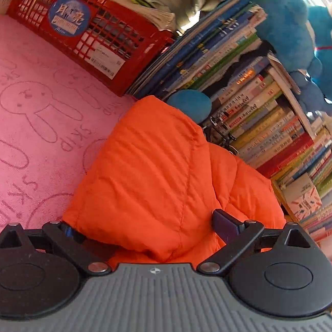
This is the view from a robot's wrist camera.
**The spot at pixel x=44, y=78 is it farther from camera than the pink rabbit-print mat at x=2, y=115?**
yes

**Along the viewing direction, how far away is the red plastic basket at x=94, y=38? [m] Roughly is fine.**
0.25m

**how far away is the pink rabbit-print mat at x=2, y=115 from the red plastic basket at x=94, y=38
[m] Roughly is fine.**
0.21m

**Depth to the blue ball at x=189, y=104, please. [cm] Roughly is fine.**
30cm

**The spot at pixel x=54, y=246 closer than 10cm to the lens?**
yes

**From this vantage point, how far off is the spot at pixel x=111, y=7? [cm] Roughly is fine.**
22cm

